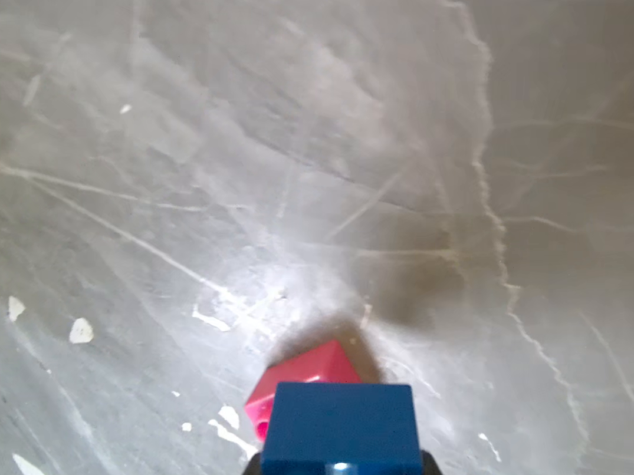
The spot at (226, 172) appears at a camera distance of 12.8 centimetres.
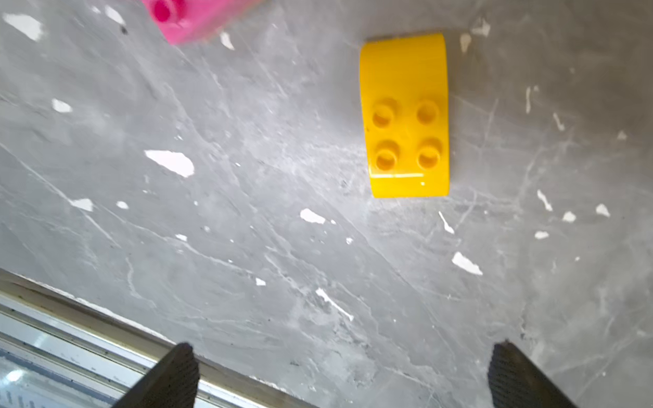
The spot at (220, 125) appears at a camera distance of 17.0 centimetres.
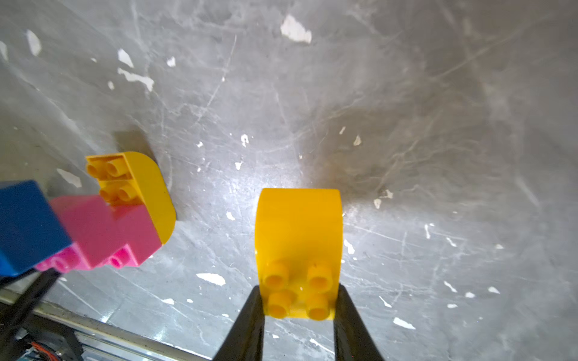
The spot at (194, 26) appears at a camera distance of 10.6 centimetres.
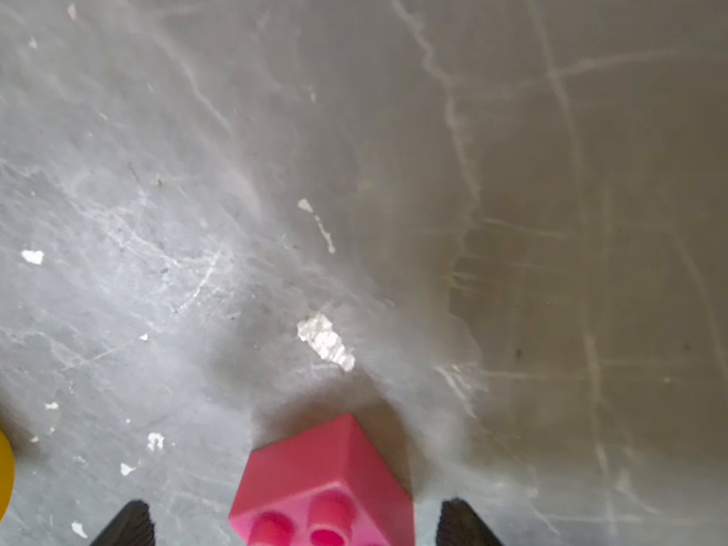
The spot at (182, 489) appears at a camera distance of 12.4 centimetres.
